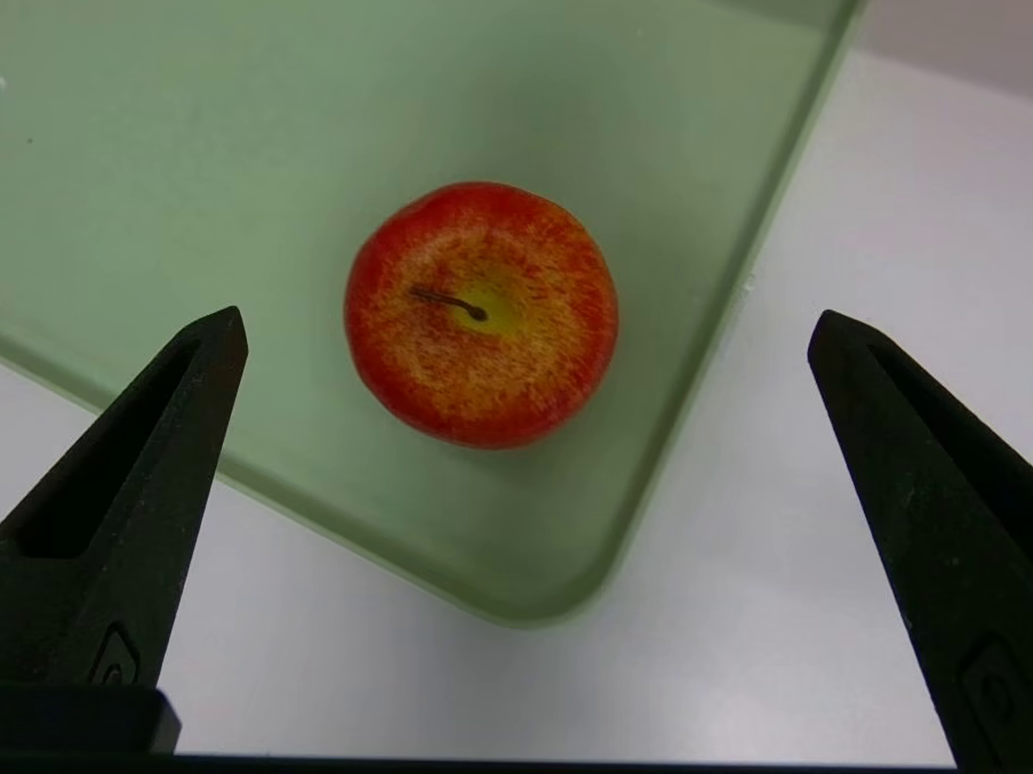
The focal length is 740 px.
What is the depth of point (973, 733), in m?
0.077
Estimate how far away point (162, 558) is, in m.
0.087
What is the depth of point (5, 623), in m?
0.065
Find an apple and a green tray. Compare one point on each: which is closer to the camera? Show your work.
Apple: at (482, 296), depth ≈ 19.9 cm
Green tray: at (137, 130), depth ≈ 30.3 cm
Compare the depths: 19.9 < 30.3
Answer: apple
